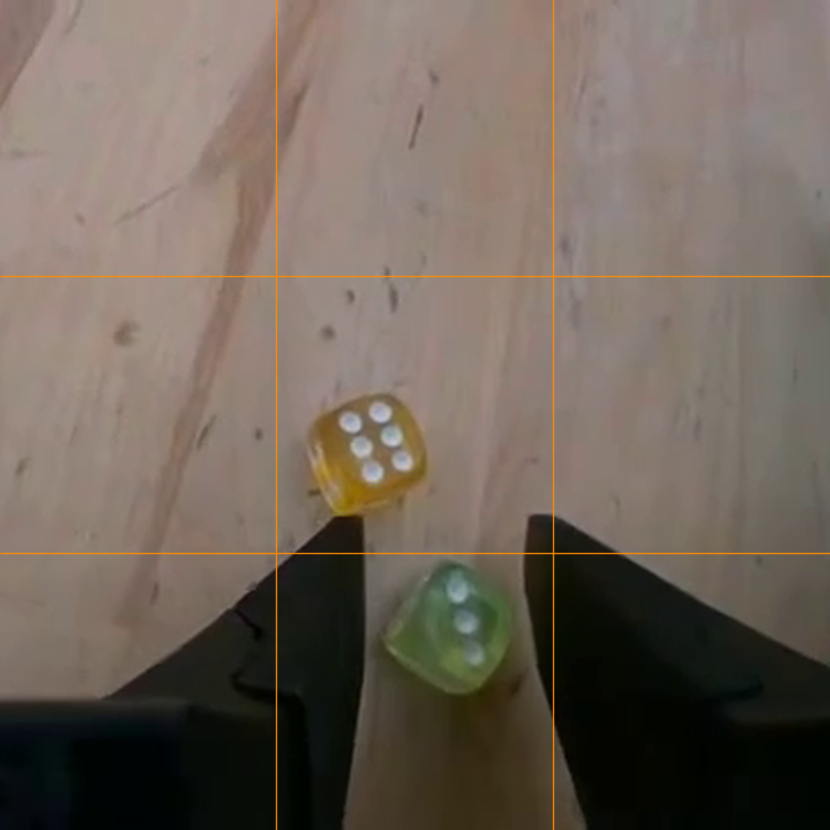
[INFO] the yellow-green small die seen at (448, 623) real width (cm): 1.5
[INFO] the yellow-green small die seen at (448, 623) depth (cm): 9.9
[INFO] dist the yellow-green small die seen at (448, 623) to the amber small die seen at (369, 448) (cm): 2.6
